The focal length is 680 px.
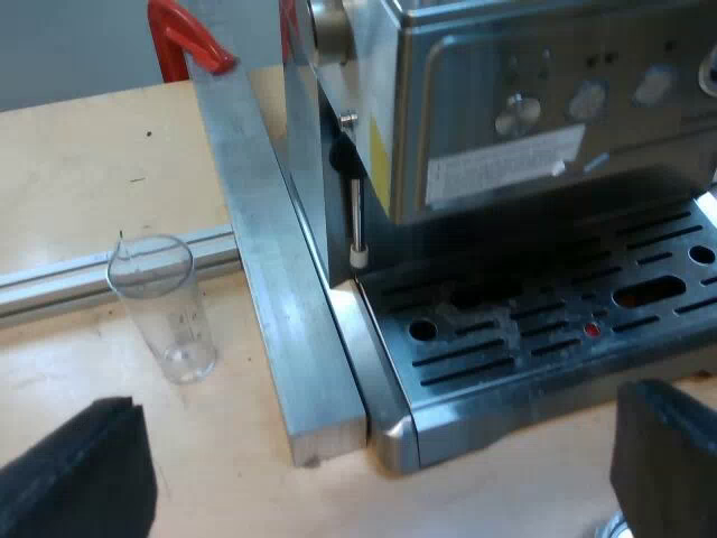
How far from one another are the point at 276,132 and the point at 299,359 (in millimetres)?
260

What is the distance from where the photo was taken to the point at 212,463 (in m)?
0.467

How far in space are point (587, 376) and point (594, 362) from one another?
0.035ft

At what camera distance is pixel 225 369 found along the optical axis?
0.514 meters

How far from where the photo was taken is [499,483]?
459 millimetres

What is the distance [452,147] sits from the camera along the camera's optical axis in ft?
0.876

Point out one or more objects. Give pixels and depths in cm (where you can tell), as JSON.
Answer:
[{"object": "red clamp", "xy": [185, 34], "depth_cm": 68.0}, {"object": "clear measuring glass", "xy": [167, 305]}, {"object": "thick aluminium bar", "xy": [275, 280], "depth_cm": 50.2}, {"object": "espresso machine", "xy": [504, 123], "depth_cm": 26.7}]

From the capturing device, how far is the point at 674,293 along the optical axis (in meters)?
0.493

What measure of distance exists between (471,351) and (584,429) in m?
0.105

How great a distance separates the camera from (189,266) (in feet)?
1.423

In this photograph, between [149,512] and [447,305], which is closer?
[149,512]

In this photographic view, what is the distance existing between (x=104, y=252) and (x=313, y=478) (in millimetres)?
250

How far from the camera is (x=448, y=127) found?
10.15 inches

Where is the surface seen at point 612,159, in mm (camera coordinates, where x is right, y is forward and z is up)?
(109, 306, 57)

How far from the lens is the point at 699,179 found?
0.542 meters

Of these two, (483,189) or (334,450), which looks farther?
(334,450)

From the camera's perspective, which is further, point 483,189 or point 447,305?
point 447,305

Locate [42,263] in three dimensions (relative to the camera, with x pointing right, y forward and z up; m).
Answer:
(-0.275, 0.579, 0.019)
